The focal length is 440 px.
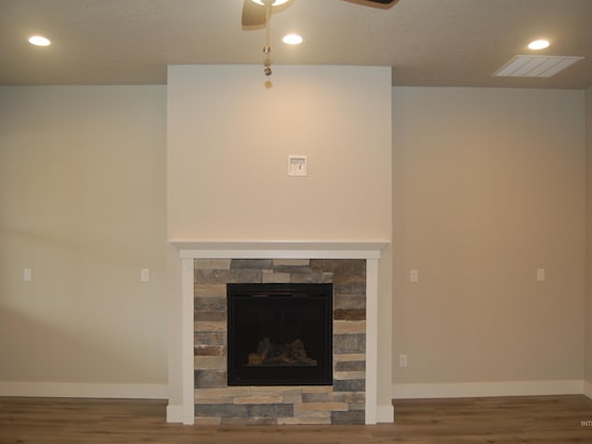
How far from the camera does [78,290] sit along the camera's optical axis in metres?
3.96

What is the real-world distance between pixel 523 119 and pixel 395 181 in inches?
52.2

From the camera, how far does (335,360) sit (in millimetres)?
3428

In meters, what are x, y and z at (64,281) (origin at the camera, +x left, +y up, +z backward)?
(2.10, -0.54, -3.96)

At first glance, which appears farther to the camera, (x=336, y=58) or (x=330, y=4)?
(x=336, y=58)

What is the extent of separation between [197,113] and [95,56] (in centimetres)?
83

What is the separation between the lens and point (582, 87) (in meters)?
4.02

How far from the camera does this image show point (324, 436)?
3212 mm

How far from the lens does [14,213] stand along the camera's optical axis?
398cm

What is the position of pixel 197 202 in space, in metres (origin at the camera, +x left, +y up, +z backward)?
(0.77, 0.15, -3.43)

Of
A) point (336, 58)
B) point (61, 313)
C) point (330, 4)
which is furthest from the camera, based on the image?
point (61, 313)

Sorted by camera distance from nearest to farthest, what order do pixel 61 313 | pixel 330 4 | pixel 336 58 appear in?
pixel 330 4 → pixel 336 58 → pixel 61 313

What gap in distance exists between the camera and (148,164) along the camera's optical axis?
397cm

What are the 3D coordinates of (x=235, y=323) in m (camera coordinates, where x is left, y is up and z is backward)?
(0.47, -0.79, -3.44)

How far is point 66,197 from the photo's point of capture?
13.0 ft

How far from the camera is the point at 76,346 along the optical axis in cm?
395

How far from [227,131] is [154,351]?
2.09 meters

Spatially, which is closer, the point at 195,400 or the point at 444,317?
the point at 195,400

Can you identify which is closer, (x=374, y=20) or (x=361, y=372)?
(x=374, y=20)

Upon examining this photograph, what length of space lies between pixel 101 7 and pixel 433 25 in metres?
1.98

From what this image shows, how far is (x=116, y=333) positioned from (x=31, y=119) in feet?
6.88

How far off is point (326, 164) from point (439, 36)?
1186mm

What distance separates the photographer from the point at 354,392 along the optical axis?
135 inches
